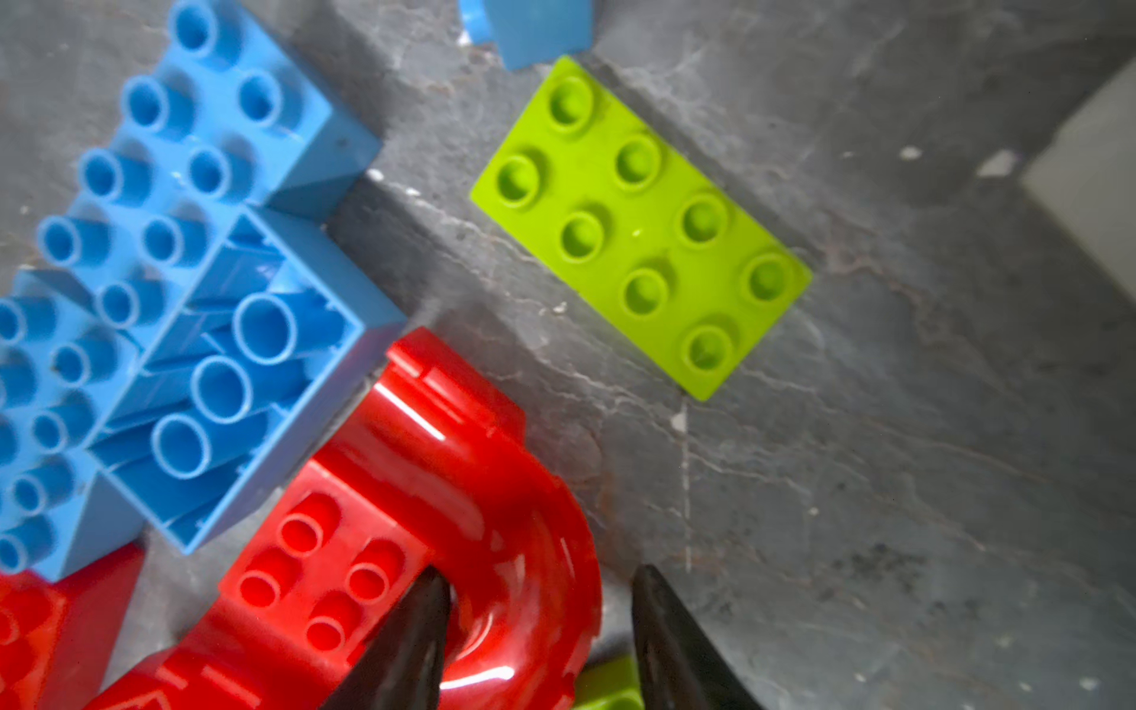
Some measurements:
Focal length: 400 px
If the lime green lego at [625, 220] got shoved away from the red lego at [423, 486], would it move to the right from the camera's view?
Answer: Yes
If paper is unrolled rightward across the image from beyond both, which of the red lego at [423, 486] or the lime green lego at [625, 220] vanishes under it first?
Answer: The red lego
